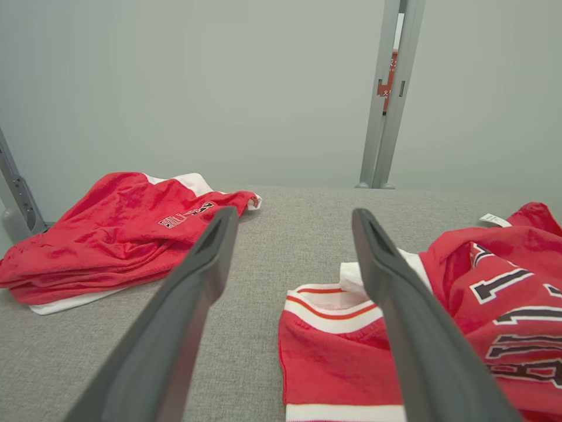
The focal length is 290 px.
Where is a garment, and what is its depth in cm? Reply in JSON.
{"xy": [117, 242], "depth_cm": 28.7}
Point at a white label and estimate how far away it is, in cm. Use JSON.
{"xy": [489, 217], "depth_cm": 35.5}
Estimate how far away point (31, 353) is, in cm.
21.1
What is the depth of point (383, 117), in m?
0.68
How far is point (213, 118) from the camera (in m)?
0.70
